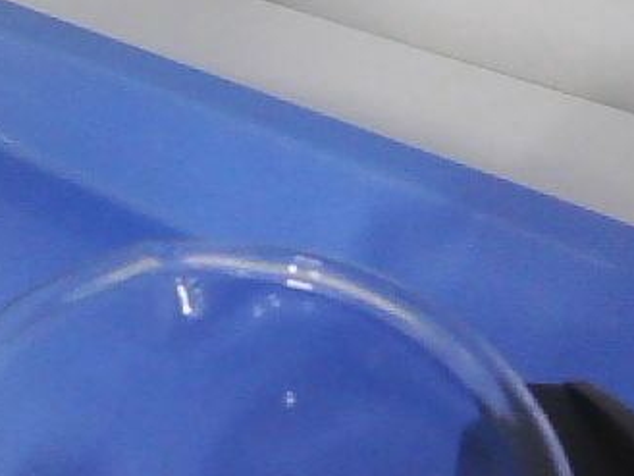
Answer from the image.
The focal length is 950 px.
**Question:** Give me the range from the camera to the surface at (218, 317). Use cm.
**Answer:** Approximately 11.4 centimeters

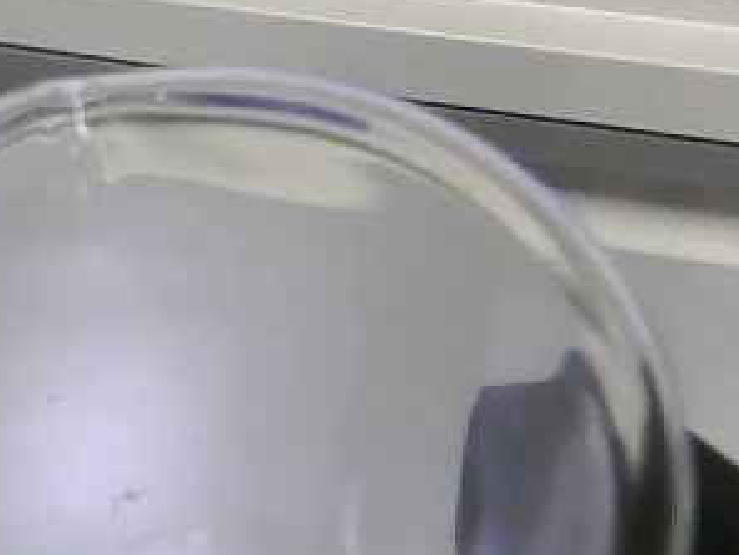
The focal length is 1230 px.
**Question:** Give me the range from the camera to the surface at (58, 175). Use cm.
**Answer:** Approximately 10.7 centimeters

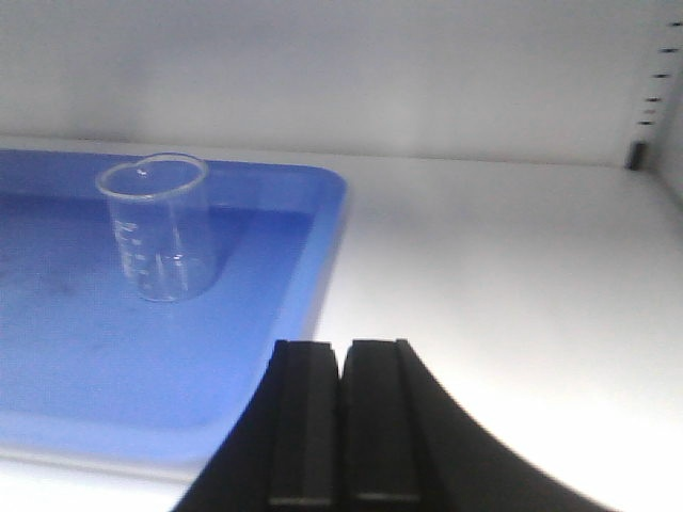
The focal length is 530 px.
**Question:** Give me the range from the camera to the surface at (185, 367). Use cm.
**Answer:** Approximately 27.3 centimeters

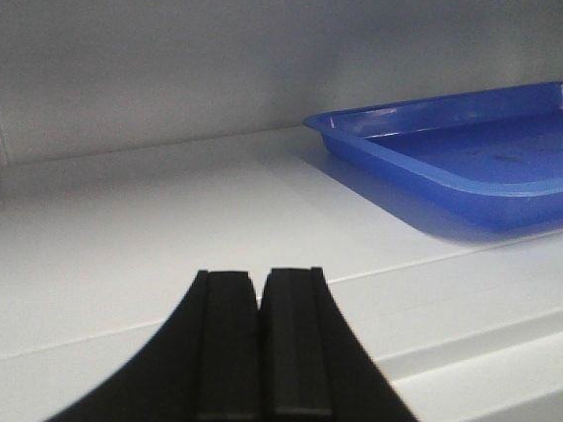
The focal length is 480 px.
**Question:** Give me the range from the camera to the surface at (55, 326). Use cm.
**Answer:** Approximately 21.4 centimeters

